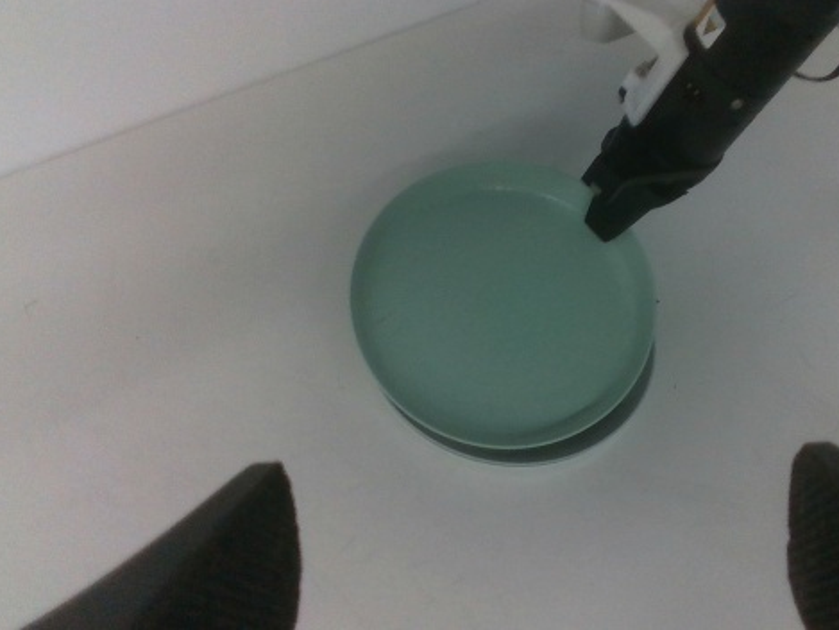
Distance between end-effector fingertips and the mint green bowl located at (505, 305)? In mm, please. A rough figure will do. Approx. 441 mm.
